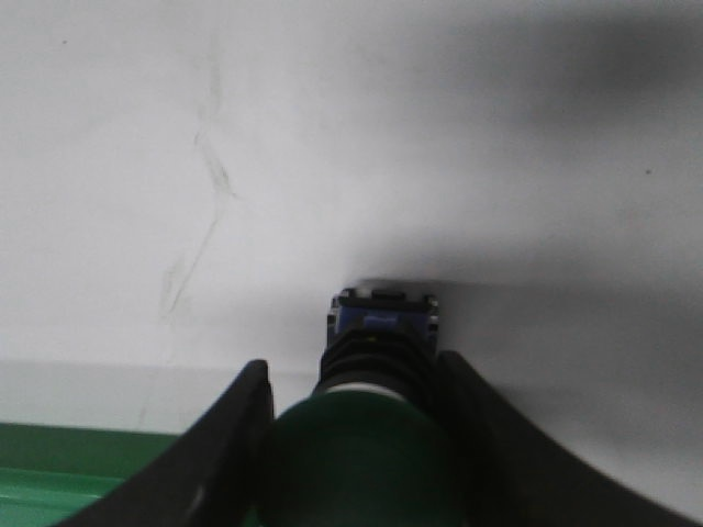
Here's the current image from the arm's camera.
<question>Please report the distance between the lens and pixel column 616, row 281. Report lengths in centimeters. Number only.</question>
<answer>16.0</answer>
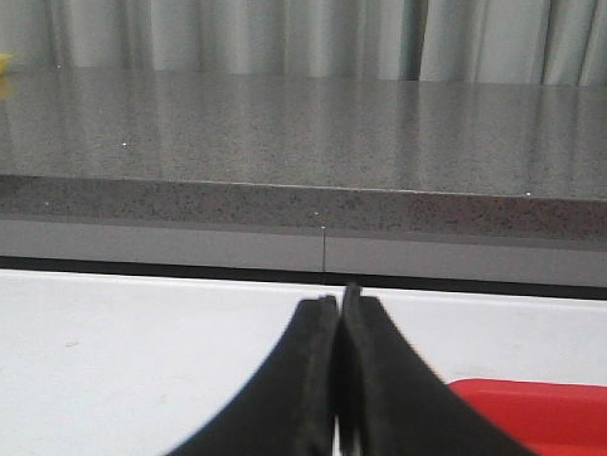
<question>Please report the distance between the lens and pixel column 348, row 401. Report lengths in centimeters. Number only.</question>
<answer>10.4</answer>
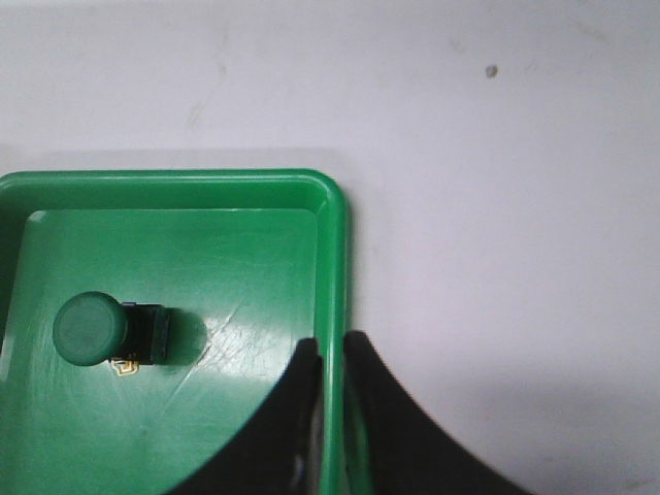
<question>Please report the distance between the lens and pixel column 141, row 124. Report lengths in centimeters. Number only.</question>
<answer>38.5</answer>
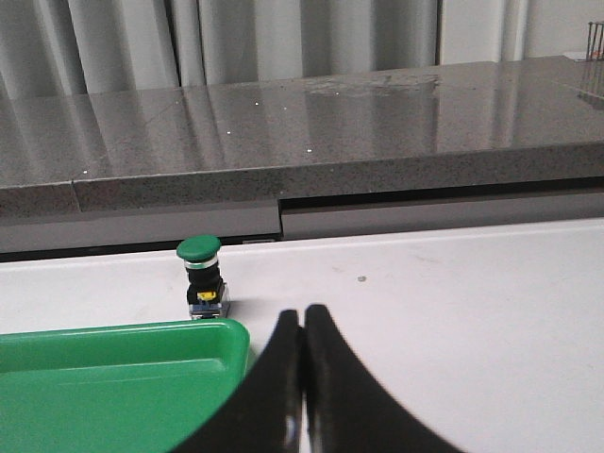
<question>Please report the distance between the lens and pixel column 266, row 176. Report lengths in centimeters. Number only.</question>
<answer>51.8</answer>
